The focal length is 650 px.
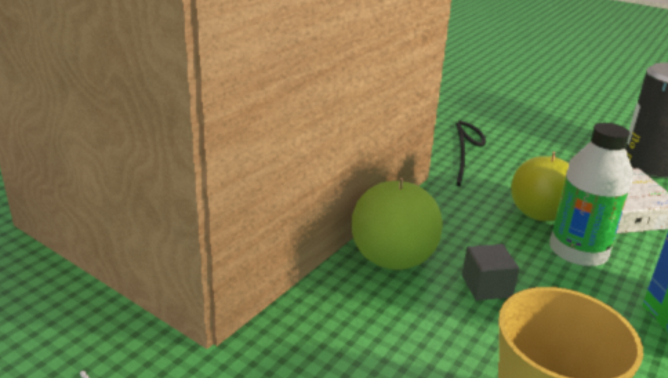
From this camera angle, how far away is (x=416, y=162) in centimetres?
69.7

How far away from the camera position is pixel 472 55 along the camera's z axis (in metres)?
1.115

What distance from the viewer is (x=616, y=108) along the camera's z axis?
3.088 feet

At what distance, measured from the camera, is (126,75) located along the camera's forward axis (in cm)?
42.2

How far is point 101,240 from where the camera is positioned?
1.745 feet

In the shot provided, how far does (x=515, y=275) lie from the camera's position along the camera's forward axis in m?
0.552

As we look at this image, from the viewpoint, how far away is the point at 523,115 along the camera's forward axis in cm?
90.5

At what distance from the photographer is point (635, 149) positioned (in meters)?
0.761

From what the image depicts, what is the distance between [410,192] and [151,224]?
0.221 metres

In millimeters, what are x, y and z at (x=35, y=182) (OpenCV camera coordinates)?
(-260, -6, 563)

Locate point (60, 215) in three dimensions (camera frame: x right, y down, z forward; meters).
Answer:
(-0.236, 0.023, 0.559)

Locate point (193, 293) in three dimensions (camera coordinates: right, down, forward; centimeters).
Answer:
(-10.3, 7.6, 47.8)

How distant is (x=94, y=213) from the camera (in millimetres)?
520
